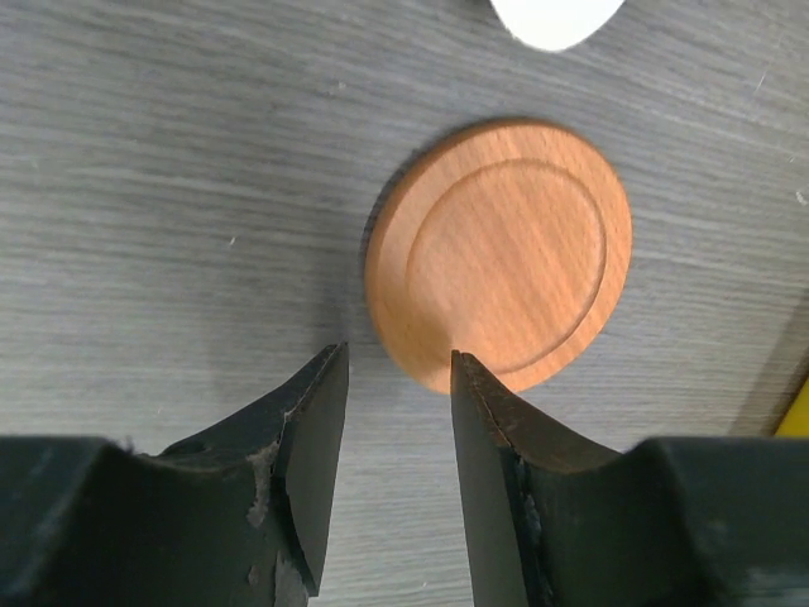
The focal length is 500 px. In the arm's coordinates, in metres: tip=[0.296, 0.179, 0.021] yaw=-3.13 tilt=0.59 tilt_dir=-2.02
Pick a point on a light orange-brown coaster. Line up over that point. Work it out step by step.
Light orange-brown coaster: at (501, 245)
Going straight down, the gripper lands at: (395, 359)
Offset right in the image ≈ 0.032 m
Offset up in the image ≈ 0.034 m
Image right, in the arm's axes = (cos(yaw), sin(yaw)) = (cos(-3.13), sin(-3.13)) = (-1.000, -0.012)
Image up, in the arm's axes = (-sin(yaw), cos(yaw)) = (0.012, -1.000)
Move = offset right * image right + offset up * image up = 0.032 * (-1.000, -0.012) + 0.034 * (0.012, -1.000) = (-0.032, -0.034) m
New position = tip + move = (0.296, 0.179) + (-0.032, -0.034) = (0.264, 0.145) m
Distance to move = sqrt((-0.032)^2 + (-0.034)^2) = 0.047 m
Already lined up (within 0.02 m)? 0.047 >= 0.02, so no
